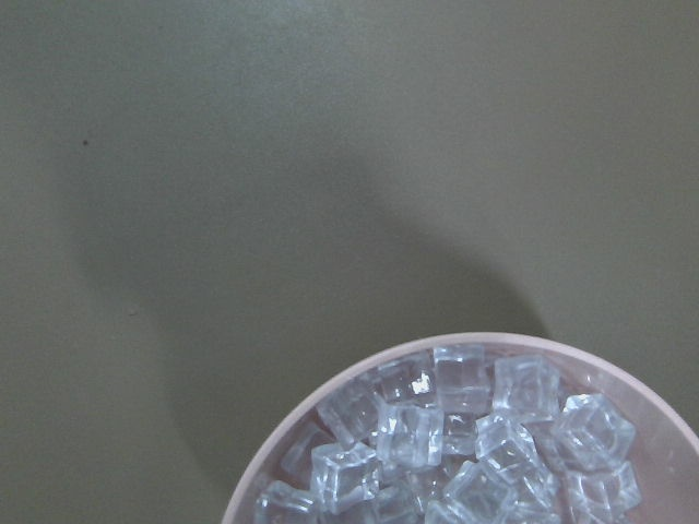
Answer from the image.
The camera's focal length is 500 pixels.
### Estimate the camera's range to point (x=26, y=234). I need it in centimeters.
27.3 cm

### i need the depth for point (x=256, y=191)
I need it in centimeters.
27.6 cm

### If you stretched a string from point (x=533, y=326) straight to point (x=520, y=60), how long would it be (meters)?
0.148 m

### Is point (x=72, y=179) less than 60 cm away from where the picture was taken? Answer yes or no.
Yes

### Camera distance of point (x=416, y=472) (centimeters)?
22.8 cm

